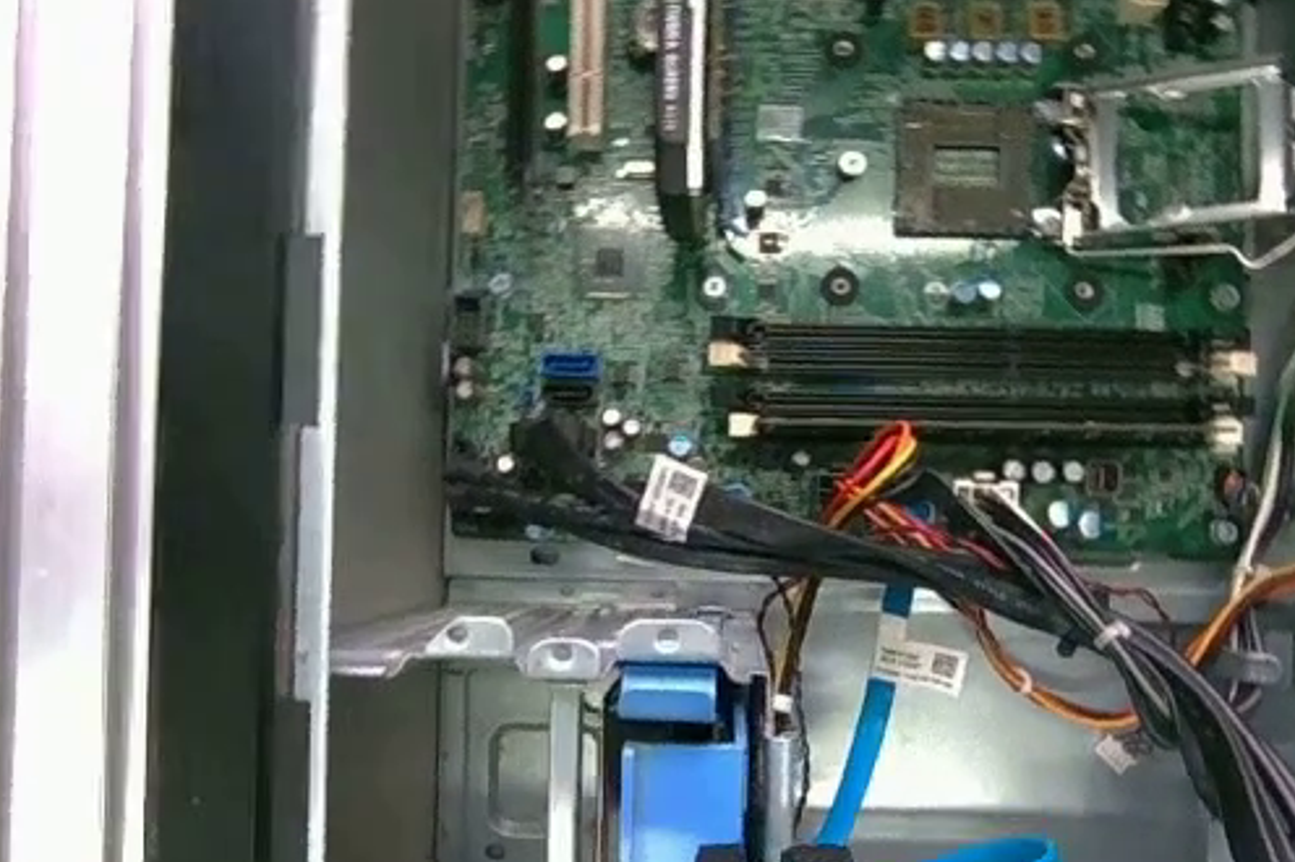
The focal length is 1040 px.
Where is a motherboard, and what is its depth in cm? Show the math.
Pixel: (797, 176)
Opposite edges: (459, 178), (1242, 212)
Apparent size = √((1242 - 459)² + (212 - 178)²) = 784 px
Real size ≈ 23.4 cm
Depth = focal length × real size / apparent size = 1040 × 23.4 / 784 = 31.0 cm
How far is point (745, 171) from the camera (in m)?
0.322
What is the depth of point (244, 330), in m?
0.165
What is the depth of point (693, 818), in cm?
17.8
